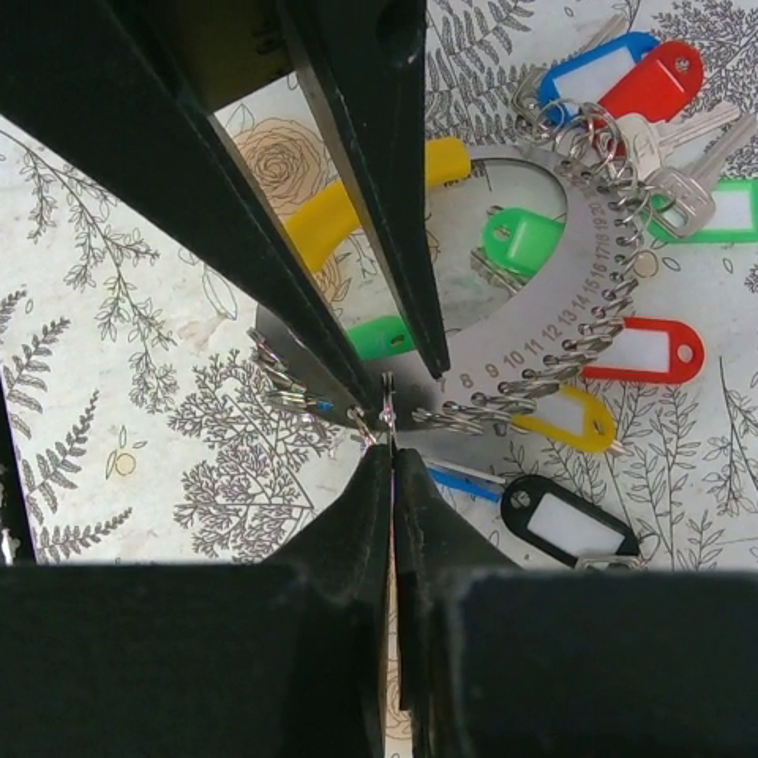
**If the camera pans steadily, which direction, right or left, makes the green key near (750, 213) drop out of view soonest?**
left

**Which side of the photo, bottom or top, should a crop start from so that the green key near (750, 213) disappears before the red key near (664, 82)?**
bottom

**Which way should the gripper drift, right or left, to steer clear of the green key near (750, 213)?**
left

